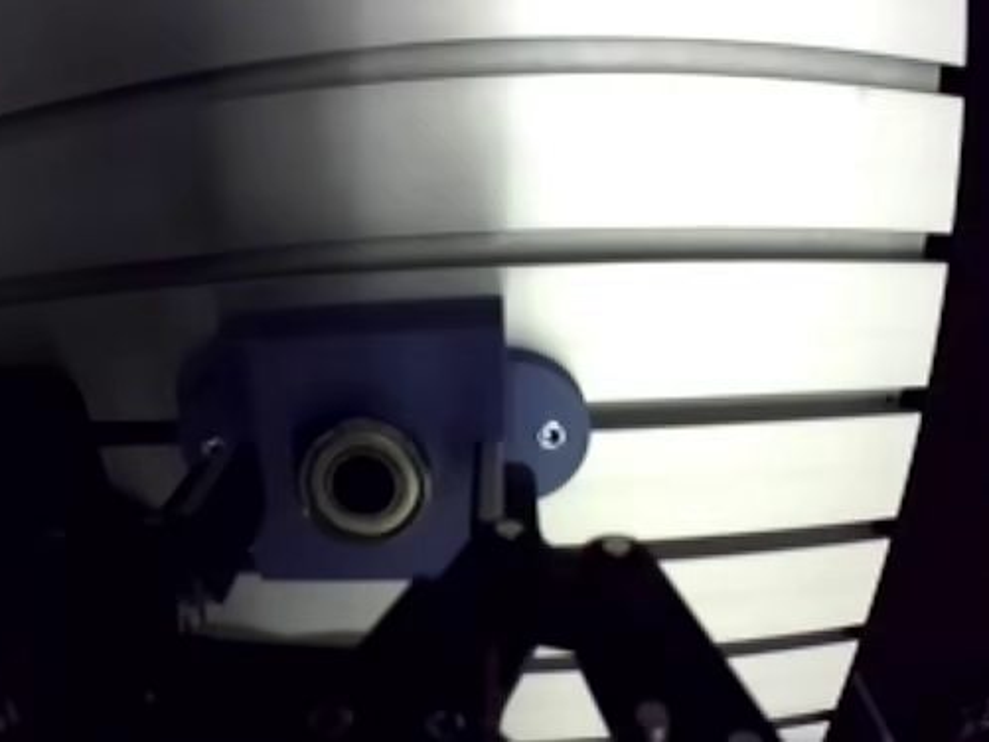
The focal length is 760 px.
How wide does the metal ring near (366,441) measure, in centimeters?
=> about 3.1 cm
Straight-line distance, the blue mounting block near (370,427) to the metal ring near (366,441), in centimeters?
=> about 0.4 cm
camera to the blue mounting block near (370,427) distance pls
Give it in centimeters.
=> about 18.3 cm
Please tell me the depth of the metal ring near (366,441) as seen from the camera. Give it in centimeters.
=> about 18.2 cm
